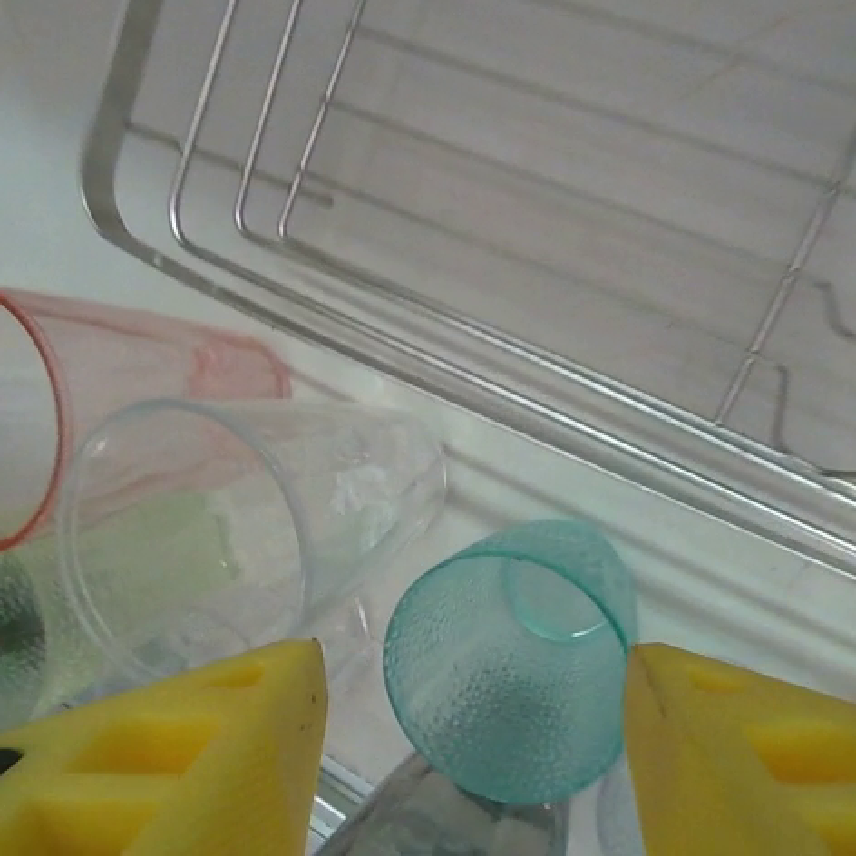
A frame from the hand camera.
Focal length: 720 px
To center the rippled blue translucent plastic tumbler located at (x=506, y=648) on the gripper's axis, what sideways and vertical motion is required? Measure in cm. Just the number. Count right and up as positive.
[1.4, -13.7]
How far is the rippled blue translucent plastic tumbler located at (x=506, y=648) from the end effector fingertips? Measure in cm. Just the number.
20.0
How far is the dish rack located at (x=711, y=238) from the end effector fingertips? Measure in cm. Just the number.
22.4
